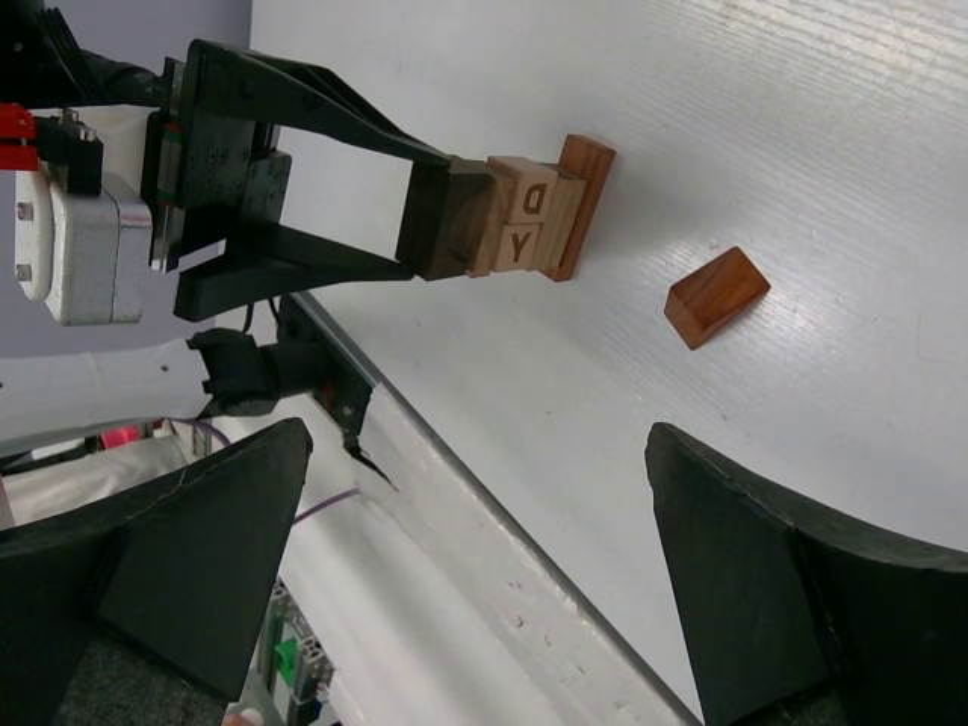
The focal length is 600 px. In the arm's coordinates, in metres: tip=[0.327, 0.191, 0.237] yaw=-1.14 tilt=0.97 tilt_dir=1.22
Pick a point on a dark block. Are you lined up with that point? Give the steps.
Dark block: pixel (451, 221)
Spot straight below the gripper: (810, 318)
Gap right in the image ≈ -0.140 m
Gap up in the image ≈ 0.048 m
Image right, in the arm's axes = (cos(yaw), sin(yaw)) = (cos(-1.14), sin(-1.14)) = (0.418, -0.909)
Image up, in the arm's axes = (-sin(yaw), cos(yaw)) = (0.909, 0.418)
Move = gap right * image right + gap up * image up = -0.140 * (0.418, -0.909) + 0.048 * (0.909, 0.418) = (-0.015, 0.147) m
New position = tip + move = (0.327, 0.191) + (-0.015, 0.147) = (0.312, 0.338) m
Length of the move = sqrt((-0.015)^2 + 0.147^2) = 0.148 m
Lined up (within 0.02 m)? 0.148 >= 0.02, so no
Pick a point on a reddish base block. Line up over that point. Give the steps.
Reddish base block: pixel (584, 203)
Spot straight below the gripper: (810, 318)
Gap right in the image ≈ -0.137 m
Gap up in the image ≈ 0.056 m
Image right, in the arm's axes = (cos(yaw), sin(yaw)) = (cos(-1.14), sin(-1.14)) = (0.418, -0.909)
Image up, in the arm's axes = (-sin(yaw), cos(yaw)) = (0.909, 0.418)
Move = gap right * image right + gap up * image up = -0.137 * (0.418, -0.909) + 0.056 * (0.909, 0.418) = (-0.006, 0.148) m
New position = tip + move = (0.327, 0.191) + (-0.006, 0.148) = (0.321, 0.339) m
Length of the move = sqrt((-0.006)^2 + 0.148^2) = 0.148 m
Lined up already (within 0.02 m)? 0.148 >= 0.02, so no
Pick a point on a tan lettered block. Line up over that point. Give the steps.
Tan lettered block: pixel (530, 215)
Spot straight below the gripper: (810, 318)
Gap right in the image ≈ -0.137 m
Gap up in the image ≈ 0.050 m
Image right, in the arm's axes = (cos(yaw), sin(yaw)) = (cos(-1.14), sin(-1.14)) = (0.418, -0.909)
Image up, in the arm's axes = (-sin(yaw), cos(yaw)) = (0.909, 0.418)
Move = gap right * image right + gap up * image up = -0.137 * (0.418, -0.909) + 0.050 * (0.909, 0.418) = (-0.012, 0.145) m
New position = tip + move = (0.327, 0.191) + (-0.012, 0.145) = (0.315, 0.336) m
Length of the move = sqrt((-0.012)^2 + 0.145^2) = 0.145 m
Lined up already (within 0.02 m)? 0.145 >= 0.02, so no
